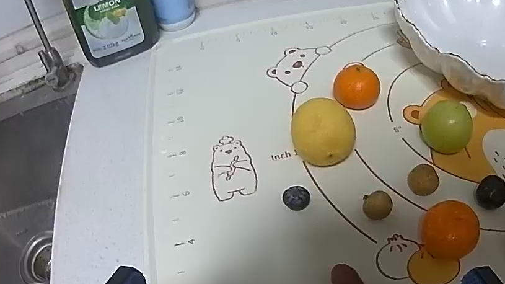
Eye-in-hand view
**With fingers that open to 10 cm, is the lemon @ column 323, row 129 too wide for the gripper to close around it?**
No.

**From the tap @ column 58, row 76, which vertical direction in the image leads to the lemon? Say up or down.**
Down.

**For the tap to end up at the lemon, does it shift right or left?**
Right.

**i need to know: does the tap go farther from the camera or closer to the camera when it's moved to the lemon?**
Closer.

